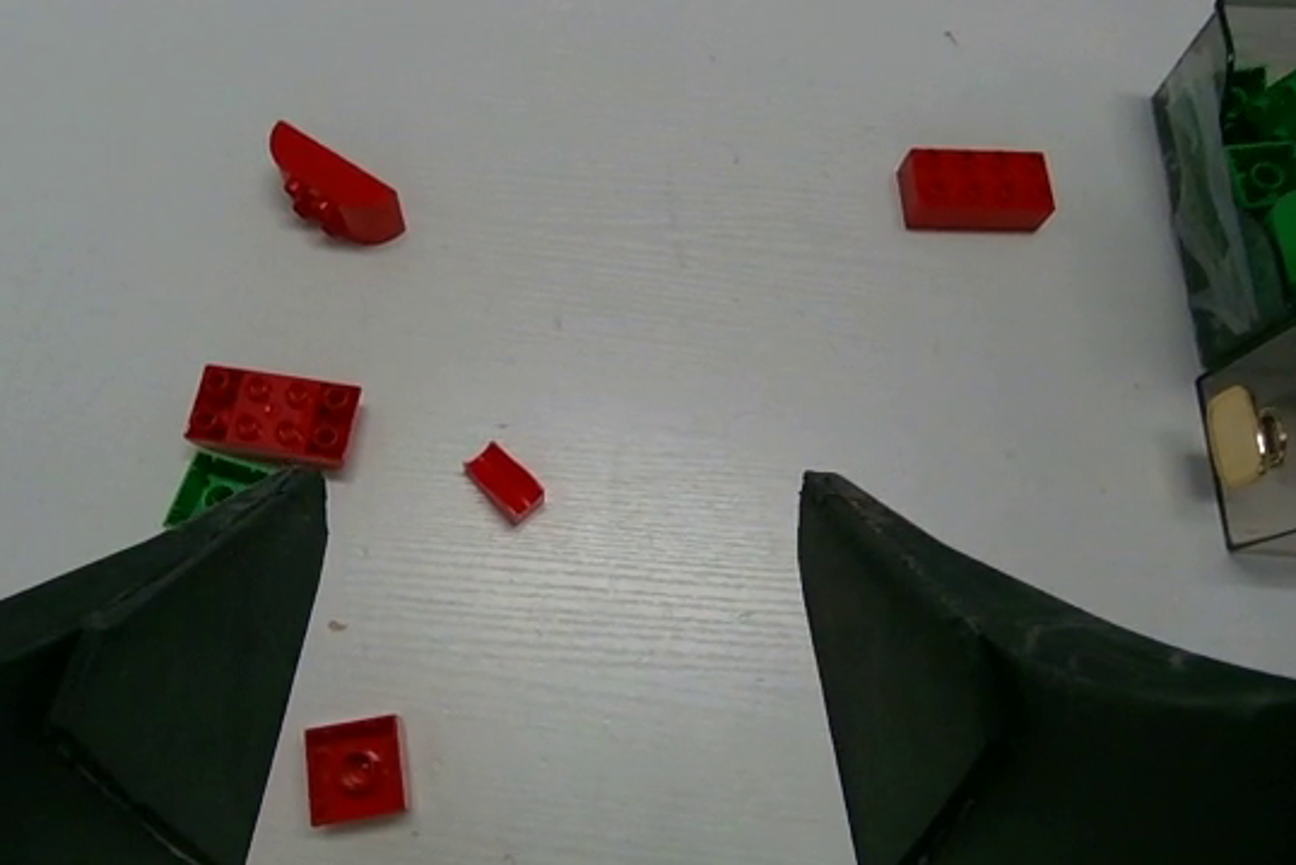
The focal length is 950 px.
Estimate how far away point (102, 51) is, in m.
0.45
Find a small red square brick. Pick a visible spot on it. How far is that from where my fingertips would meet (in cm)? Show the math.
Where the fingertips would meet: pixel (557, 491), depth ≈ 14.9 cm
Small red square brick: pixel (355, 760), depth ≈ 32.5 cm
Ahead = object depth - fingertip depth = 32.5 - 14.9 = 17.6 cm
Right of the fingertips ≈ -7.6 cm
Down from the fingertips ≈ 11.3 cm
Distance = √(ahead² + right² + down²) = √(17.6² + (-7.6)² + 11.3²) = 22.3 cm
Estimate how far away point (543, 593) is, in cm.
36.7
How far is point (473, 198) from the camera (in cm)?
43.2
